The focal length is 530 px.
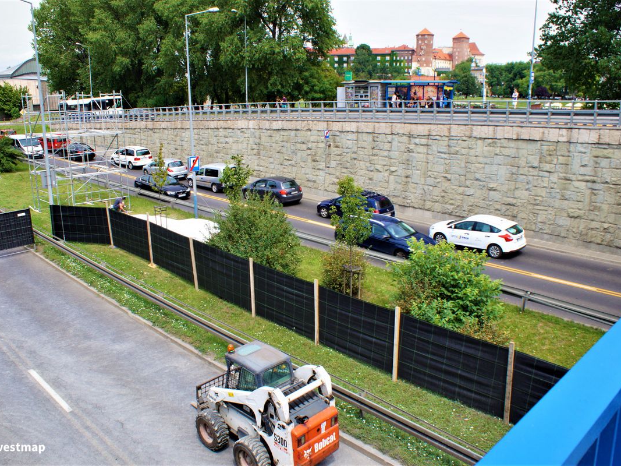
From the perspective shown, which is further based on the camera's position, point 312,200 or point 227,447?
point 312,200

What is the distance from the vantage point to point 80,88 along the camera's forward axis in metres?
75.8

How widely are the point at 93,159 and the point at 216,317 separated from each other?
4189 centimetres

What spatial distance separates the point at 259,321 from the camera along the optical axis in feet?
49.8

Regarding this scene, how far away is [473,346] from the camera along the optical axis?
10.6m

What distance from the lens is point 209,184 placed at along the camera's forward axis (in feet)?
120

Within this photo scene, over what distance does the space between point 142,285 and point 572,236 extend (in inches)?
706

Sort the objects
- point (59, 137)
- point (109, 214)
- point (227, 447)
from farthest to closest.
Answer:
point (59, 137), point (109, 214), point (227, 447)

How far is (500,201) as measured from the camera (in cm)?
2544

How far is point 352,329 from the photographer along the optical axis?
12.8 meters

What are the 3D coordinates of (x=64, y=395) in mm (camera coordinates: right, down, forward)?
(-5473, 3625, 11681)

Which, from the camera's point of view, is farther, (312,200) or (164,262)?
(312,200)

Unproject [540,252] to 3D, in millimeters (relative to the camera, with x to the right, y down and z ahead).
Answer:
(9833, 832, 22536)

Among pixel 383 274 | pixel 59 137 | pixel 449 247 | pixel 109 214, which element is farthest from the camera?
pixel 59 137

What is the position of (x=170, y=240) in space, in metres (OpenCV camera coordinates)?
(-5.02, 0.28, 18.80)

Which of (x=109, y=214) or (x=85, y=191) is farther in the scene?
(x=85, y=191)

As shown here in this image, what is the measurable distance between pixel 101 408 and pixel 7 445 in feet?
5.90

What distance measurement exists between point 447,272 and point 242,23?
1593 inches

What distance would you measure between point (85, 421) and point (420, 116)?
76.4 feet

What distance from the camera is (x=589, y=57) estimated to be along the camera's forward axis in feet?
113

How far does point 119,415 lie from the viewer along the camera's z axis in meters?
11.0

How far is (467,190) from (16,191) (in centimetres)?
2925

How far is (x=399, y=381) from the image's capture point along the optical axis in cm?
1199
